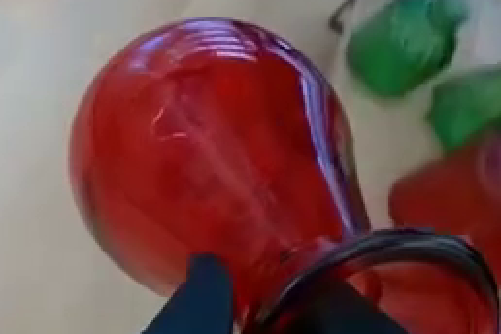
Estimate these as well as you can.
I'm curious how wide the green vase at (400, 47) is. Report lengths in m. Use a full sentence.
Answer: In reality, the green vase at (400, 47) is 0.058 m wide.
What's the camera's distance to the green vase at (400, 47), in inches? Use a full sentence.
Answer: The camera is separated from the green vase at (400, 47) by 17.4 in.
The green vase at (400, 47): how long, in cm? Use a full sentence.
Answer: The physical length of the green vase at (400, 47) comes to roughly 8.6 cm.
